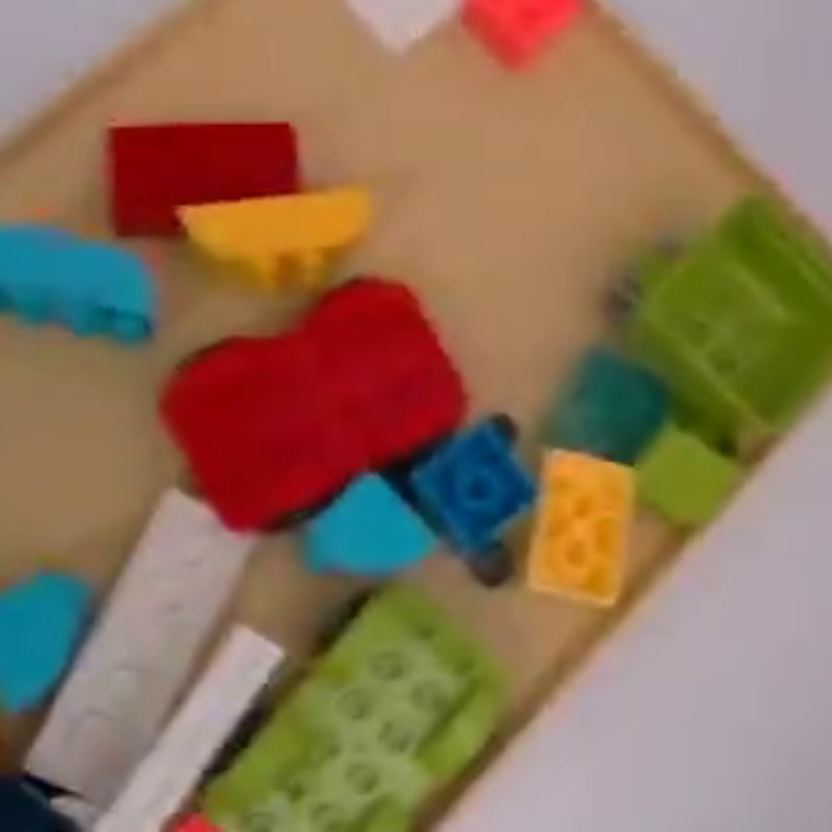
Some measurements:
How wide does the yellow brick located at column 579, row 530 measure?
around 3.4 centimeters

what's the real distance the dark red brick located at column 206, row 179 to the yellow brick located at column 579, row 530
around 17.2 centimeters

Report the depth value at the dark red brick located at column 206, row 179.
around 35.3 centimeters

Along whichever side is longest, how long is the yellow brick located at column 579, row 530?
around 4.9 centimeters

